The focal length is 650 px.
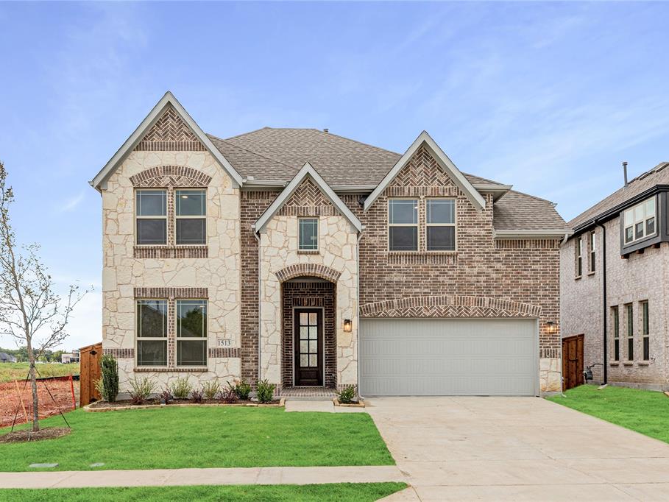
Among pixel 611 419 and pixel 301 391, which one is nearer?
pixel 611 419

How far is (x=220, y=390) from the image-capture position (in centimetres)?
1831

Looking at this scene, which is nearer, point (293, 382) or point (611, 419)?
point (611, 419)

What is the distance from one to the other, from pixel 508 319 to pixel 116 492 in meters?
13.8

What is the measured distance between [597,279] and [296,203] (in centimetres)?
1397

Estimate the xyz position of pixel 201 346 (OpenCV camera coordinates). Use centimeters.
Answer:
(-379, 271, 1858)

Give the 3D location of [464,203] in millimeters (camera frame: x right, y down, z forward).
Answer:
(3900, -1431, 19748)

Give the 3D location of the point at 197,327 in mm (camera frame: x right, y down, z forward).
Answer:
(-3913, 2176, 18675)

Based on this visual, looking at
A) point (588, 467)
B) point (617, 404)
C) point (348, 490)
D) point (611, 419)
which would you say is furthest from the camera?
point (617, 404)

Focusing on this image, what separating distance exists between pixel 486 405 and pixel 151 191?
36.6 feet

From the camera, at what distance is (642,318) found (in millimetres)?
22454

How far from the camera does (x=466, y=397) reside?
19.4 m

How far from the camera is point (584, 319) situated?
27234 mm

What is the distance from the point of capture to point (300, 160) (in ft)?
72.2

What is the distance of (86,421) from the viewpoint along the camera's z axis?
14881 millimetres

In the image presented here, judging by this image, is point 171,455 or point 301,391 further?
point 301,391

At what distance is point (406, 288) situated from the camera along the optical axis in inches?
770

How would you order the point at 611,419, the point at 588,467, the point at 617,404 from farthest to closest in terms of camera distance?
the point at 617,404, the point at 611,419, the point at 588,467

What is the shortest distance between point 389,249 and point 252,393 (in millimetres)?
5813

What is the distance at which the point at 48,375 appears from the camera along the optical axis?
3208 cm

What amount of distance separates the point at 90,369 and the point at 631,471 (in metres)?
14.4

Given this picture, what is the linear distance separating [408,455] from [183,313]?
9555 millimetres

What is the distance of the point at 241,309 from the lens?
18.9 m
